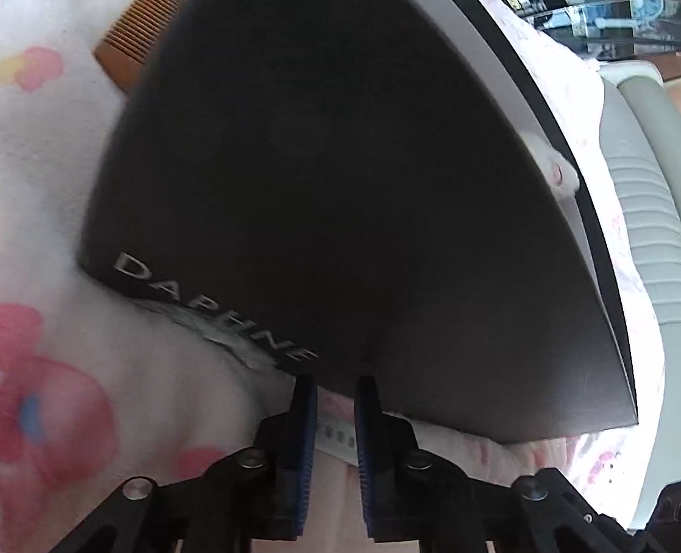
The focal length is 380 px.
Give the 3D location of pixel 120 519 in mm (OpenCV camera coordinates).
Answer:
(-43, 47, 53)

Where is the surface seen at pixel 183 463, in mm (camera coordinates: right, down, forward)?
(-49, 58, 99)

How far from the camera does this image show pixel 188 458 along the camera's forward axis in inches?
3.97

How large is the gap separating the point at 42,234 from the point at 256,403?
0.092m

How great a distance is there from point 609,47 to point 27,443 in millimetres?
2527

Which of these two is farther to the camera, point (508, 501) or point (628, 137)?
point (628, 137)

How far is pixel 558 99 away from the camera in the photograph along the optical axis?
0.874 meters

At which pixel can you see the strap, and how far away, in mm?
[335,436], 143 mm

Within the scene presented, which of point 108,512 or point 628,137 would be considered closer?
point 108,512

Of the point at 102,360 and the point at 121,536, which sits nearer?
the point at 121,536

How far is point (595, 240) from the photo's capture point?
0.927ft

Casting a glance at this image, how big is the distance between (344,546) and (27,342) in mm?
141

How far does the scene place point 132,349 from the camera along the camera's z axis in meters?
0.101

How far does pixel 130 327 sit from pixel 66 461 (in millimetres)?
47

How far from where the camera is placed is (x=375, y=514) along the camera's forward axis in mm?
68

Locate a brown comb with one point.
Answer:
(146, 35)

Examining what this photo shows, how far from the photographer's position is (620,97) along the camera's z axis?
97.7 cm

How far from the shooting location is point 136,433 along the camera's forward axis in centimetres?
9.3

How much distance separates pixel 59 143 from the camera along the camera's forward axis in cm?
9.6
